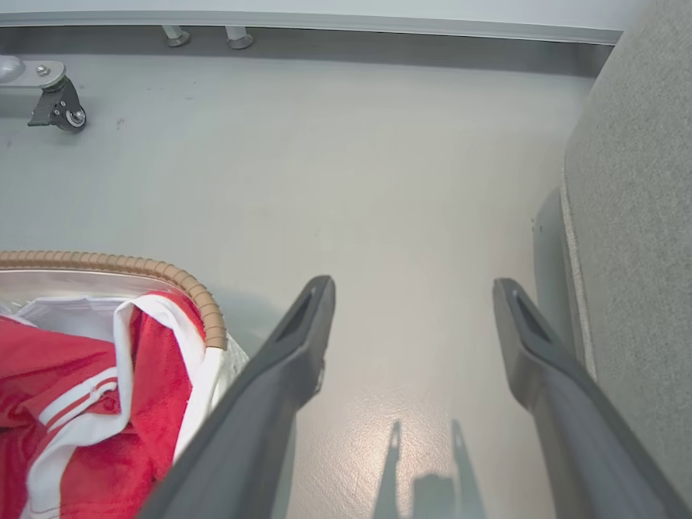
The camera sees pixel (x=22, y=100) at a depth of 61 centimeters.
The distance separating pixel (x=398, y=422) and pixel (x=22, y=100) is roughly 69 centimeters.
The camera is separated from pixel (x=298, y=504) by 32 centimeters.
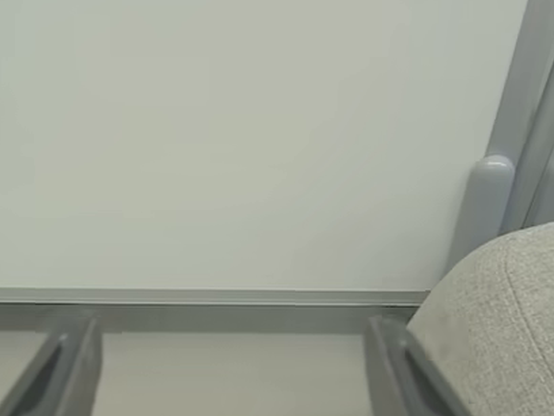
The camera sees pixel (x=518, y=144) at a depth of 61 centimeters.
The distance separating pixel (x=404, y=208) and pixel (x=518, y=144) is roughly 11 centimeters.
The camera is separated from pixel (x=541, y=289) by 31 centimeters.
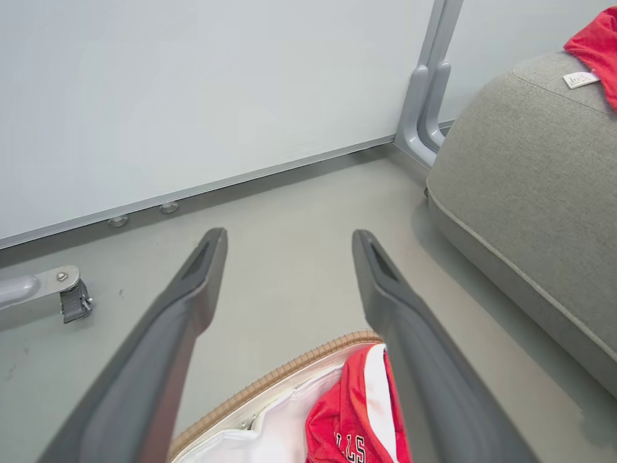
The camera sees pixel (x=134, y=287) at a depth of 52 centimeters.
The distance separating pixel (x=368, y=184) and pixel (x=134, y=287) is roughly 54 centimeters.
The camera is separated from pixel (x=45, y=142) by 40 centimeters.
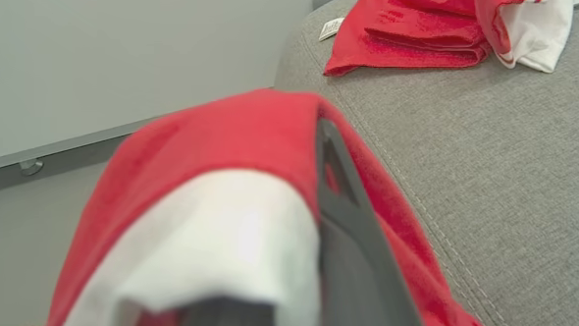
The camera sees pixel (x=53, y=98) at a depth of 74 centimeters.
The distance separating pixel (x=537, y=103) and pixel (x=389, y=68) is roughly 11 centimeters.
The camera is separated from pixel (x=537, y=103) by 29 centimeters.
